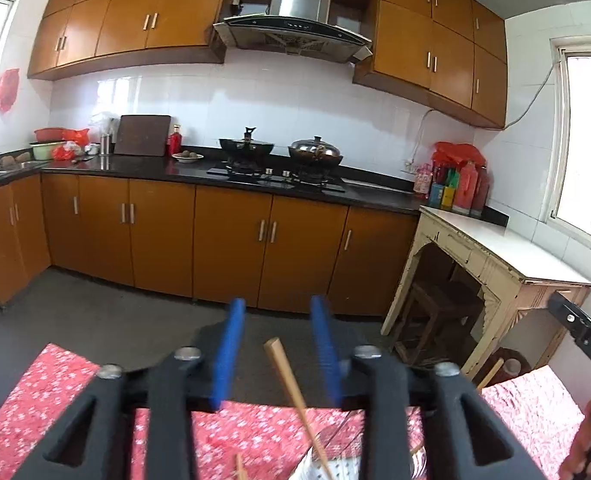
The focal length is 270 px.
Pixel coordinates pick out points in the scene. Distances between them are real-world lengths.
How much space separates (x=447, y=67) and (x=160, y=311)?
2.225 m

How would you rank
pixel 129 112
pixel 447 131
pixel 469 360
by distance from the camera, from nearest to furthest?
pixel 469 360 < pixel 129 112 < pixel 447 131

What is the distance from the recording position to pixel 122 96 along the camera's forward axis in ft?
4.639

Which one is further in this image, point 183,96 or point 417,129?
point 417,129

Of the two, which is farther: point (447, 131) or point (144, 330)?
point (447, 131)

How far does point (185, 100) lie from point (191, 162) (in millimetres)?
482

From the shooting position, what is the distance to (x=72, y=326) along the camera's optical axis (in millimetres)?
941

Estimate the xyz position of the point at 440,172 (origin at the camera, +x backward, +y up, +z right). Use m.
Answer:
(-1.658, 0.476, 1.041)

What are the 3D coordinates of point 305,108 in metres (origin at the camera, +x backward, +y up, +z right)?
(-1.583, 0.851, 0.074)

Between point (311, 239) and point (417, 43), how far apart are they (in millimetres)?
1322

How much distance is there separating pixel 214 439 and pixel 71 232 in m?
1.584

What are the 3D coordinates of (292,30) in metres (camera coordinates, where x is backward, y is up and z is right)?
(-1.044, 1.055, 0.001)

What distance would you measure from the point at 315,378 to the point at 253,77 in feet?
5.770

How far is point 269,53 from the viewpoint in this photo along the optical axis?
1425 mm

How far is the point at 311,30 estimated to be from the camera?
103.9 cm

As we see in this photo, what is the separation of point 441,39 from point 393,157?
3.050 feet

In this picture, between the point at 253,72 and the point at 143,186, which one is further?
the point at 253,72

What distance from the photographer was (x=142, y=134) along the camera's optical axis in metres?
1.477

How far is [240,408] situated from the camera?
12.82 inches

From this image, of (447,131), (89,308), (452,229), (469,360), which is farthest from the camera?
(447,131)

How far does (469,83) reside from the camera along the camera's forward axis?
1218 mm

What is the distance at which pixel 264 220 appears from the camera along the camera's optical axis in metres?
1.260

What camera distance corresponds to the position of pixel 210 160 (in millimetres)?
1575
